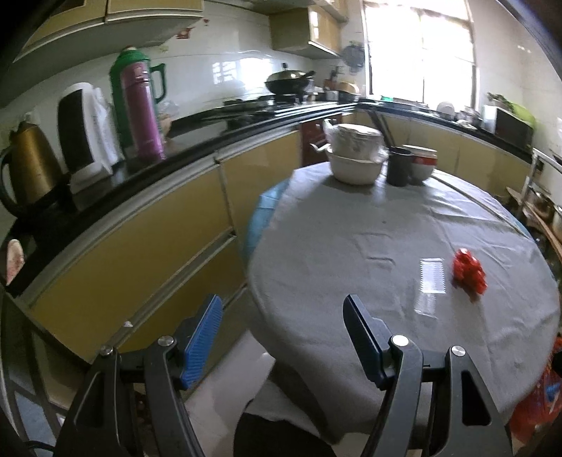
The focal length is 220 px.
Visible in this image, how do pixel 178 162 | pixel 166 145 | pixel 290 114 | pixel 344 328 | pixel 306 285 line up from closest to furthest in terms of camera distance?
1. pixel 344 328
2. pixel 306 285
3. pixel 178 162
4. pixel 166 145
5. pixel 290 114

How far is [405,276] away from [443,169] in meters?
1.513

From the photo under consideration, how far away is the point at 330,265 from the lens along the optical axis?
34.3 cm

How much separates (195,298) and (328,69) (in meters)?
2.276

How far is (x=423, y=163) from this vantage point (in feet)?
1.742

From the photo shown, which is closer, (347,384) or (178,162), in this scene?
(347,384)

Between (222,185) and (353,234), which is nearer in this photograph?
(353,234)

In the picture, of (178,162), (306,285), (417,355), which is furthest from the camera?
(178,162)

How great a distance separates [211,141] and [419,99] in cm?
213.2

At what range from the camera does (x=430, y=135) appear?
3.992 feet

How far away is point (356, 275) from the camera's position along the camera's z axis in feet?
1.057

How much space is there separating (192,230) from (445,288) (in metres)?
0.542

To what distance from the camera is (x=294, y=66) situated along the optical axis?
1.562 m

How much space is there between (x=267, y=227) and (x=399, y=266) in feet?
0.861

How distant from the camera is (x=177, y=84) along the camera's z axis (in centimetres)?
80.3

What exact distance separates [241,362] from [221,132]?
0.835 metres

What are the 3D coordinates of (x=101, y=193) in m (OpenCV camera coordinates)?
(-0.321, -0.070, 0.287)

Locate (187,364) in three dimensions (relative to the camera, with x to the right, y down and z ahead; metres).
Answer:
(-0.034, 0.049, 0.063)

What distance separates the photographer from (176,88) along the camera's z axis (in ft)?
2.672

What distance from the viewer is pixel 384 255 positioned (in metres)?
0.353

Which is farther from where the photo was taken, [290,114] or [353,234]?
[290,114]

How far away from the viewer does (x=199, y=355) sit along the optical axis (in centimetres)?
7.4

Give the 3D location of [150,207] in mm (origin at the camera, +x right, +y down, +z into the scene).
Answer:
(-260, -45, 378)
